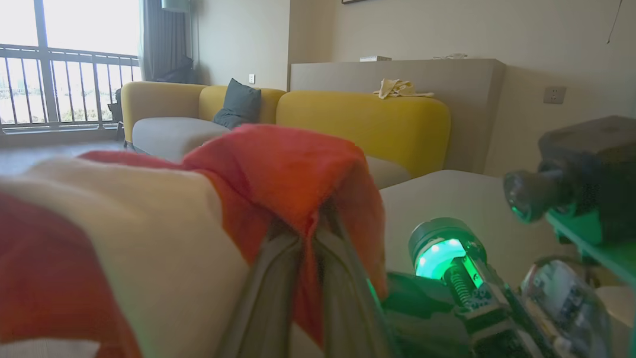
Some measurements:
[request] If I'm looking through this camera, how far away is the spot at (391, 160)? Answer in a sentence.
[reply] The distance from the camera to the spot at (391, 160) is 1.42 metres.
[request] Distance of the spot at (472, 47) from the lens? Answer in a sentence.
[reply] Judging by eye, the spot at (472, 47) is 1.63 metres from the camera.
[request] From the camera's point of view, which is nearer: the spot at (132, 27) or the spot at (316, 88)? Answer in a sentence.
[reply] Between the spot at (132, 27) and the spot at (316, 88), the one closer to the camera is the spot at (316, 88).
[request] Find the distance between the spot at (12, 83) and the camera. Answer in a sentence.
[reply] Seen from the camera, the spot at (12, 83) lies at a depth of 2.40 metres.
[request] Give the depth of the spot at (50, 120) relative to the camera. Answer in a sentence.
[reply] Seen from the camera, the spot at (50, 120) lies at a depth of 2.66 metres.
[request] I'd like to know the distance between the spot at (189, 109) and the spot at (316, 88). Answer in a sentence.
[reply] Measured in 3D, the distance from the spot at (189, 109) to the spot at (316, 88) is 1.27 metres.
